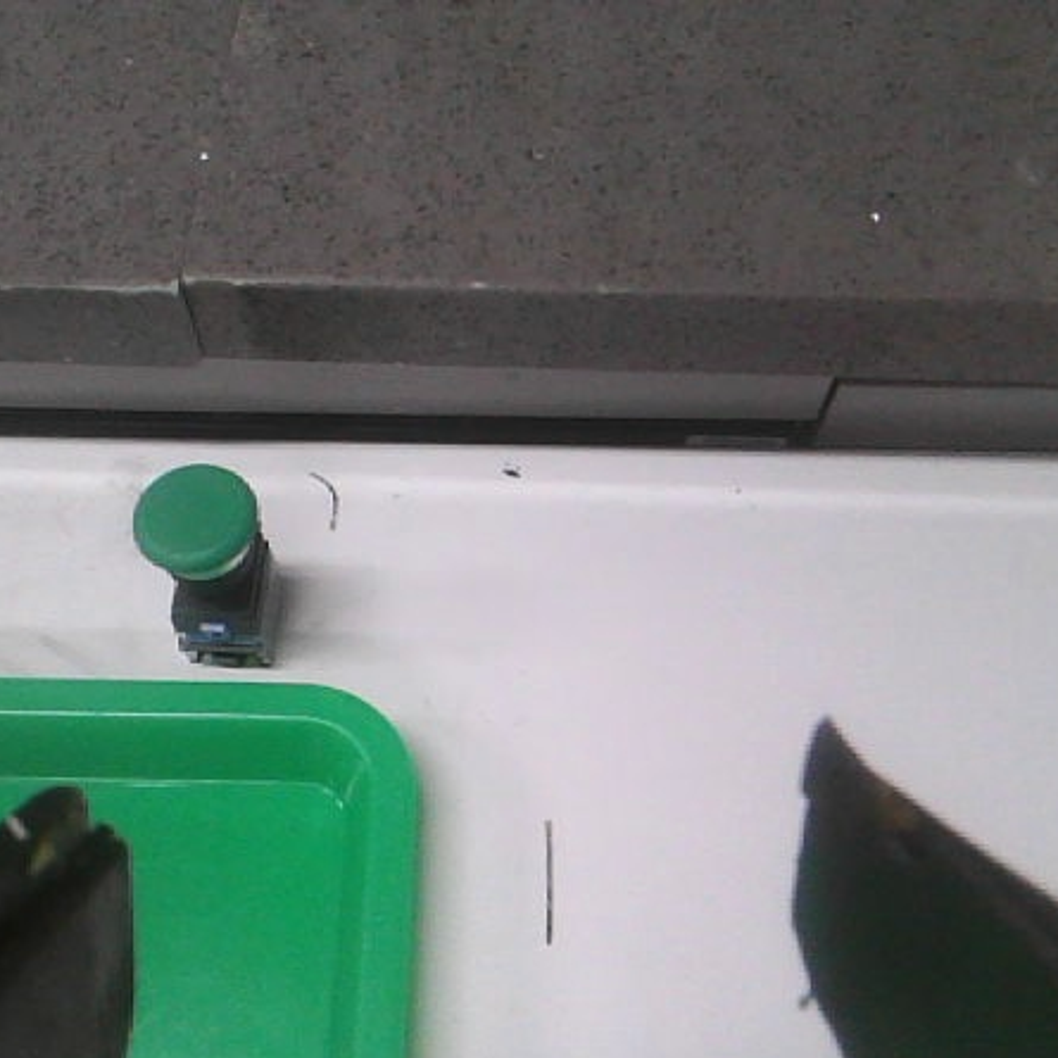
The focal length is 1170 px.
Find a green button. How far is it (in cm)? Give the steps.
Location: (196, 512)
Edge pixels: (155, 562), (239, 478)
Span in the image = sqrt((239 - 155)^2 + (562 - 478)^2) = 119 px
True span: about 3.6 cm
Depth = focal length * true span / span in the image = 1170 * 3.6 / 119 = 35.4 cm
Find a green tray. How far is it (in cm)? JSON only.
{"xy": [260, 802], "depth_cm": 38.1}
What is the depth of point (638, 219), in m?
0.387
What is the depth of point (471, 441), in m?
0.460
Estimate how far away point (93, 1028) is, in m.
0.107
